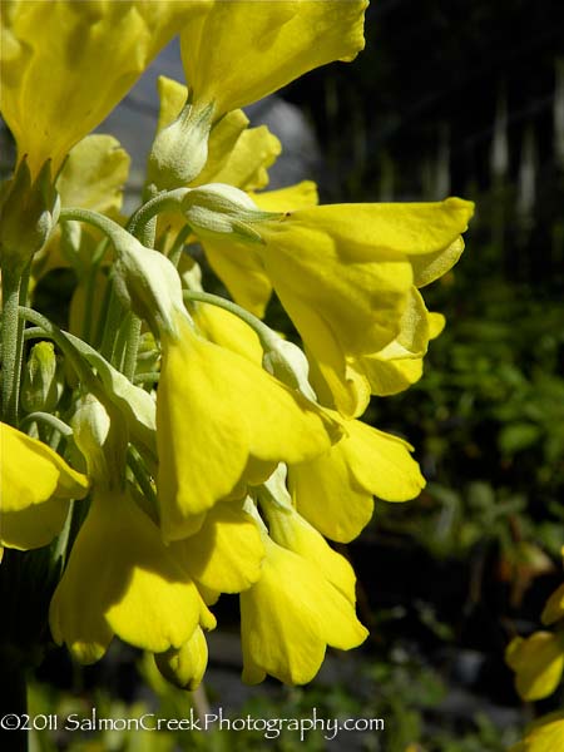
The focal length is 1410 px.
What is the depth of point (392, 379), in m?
0.138
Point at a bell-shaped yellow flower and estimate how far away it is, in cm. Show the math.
Location: (222, 429)
Opposite edges: (167, 539), (255, 366)
Span in the image = √((255 - 167)² + (539 - 366)²) = 194 px
Physical span ≈ 1.7 cm
Distance = focal length · physical span / span in the image = 1410 · 1.7 / 194 = 12.4 cm
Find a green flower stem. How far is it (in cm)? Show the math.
Location: (67, 350)
Opposite edges: (24, 306), (107, 402)
Span in the image = √((107 - 24)² + (402 - 306)²) = 127 px
Physical span ≈ 1.2 cm
Distance = focal length · physical span / span in the image = 1410 · 1.2 / 127 = 13.3 cm
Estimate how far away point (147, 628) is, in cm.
12.4
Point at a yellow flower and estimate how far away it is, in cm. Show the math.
Location: (345, 276)
Opposite edges: (237, 301), (460, 243)
Span in the image = √((460 - 237)² + (301 - 243)²) = 230 px
Physical span ≈ 2.0 cm
Distance = focal length · physical span / span in the image = 1410 · 2.0 / 230 = 12.3 cm
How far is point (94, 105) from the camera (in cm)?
12.6
